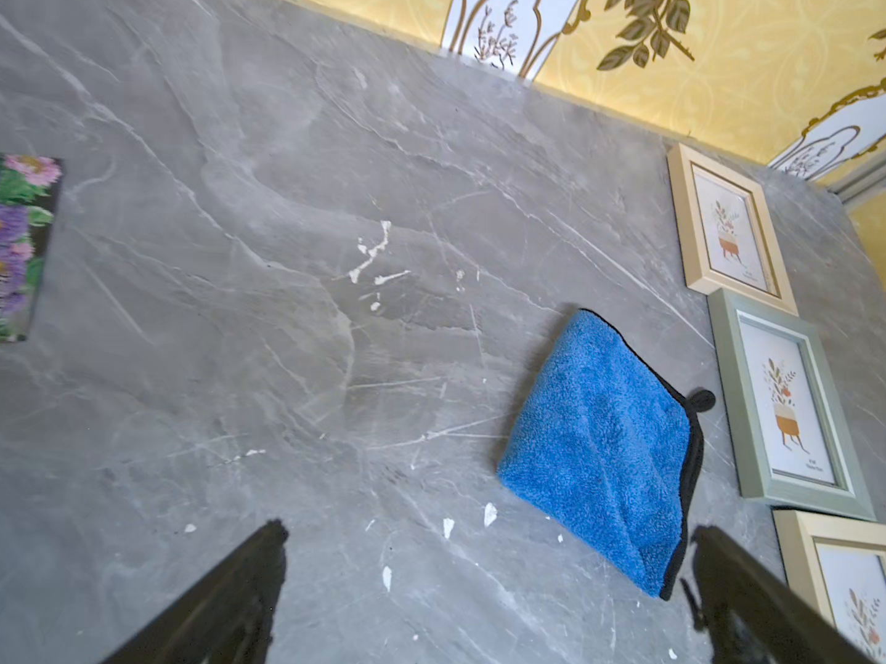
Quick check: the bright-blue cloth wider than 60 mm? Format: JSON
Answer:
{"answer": true}
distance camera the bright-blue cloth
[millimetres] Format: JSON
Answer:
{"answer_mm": 297}
